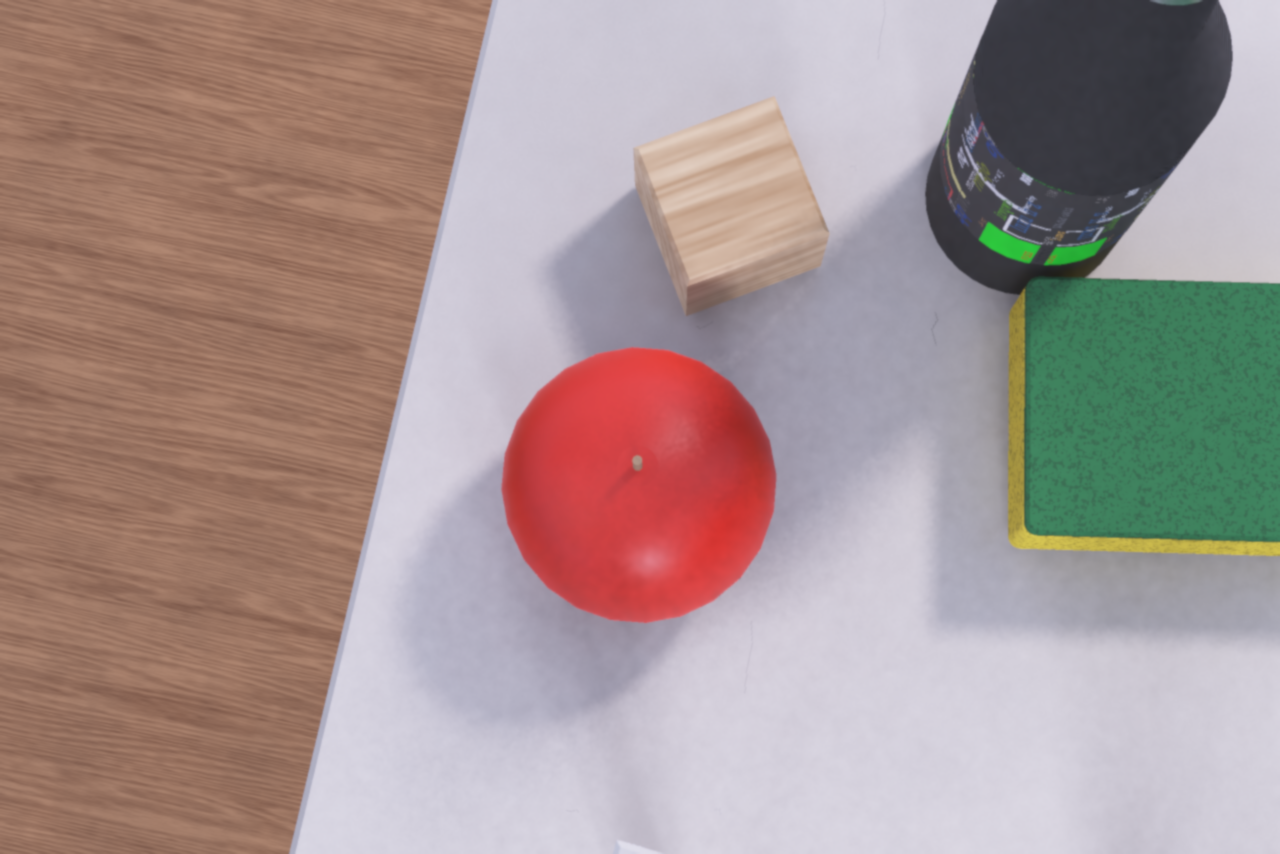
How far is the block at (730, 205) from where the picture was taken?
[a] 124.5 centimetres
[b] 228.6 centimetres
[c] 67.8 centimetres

[c] 67.8 centimetres

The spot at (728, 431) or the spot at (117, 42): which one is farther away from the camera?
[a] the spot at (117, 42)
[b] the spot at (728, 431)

[a] the spot at (117, 42)

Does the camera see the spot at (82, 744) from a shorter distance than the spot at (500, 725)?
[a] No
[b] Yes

[a] No

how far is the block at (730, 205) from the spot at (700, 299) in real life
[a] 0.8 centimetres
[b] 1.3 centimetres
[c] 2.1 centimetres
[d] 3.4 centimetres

[d] 3.4 centimetres

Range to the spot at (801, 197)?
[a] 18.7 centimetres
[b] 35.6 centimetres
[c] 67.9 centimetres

[c] 67.9 centimetres

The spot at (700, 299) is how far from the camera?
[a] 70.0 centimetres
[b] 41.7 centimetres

[a] 70.0 centimetres

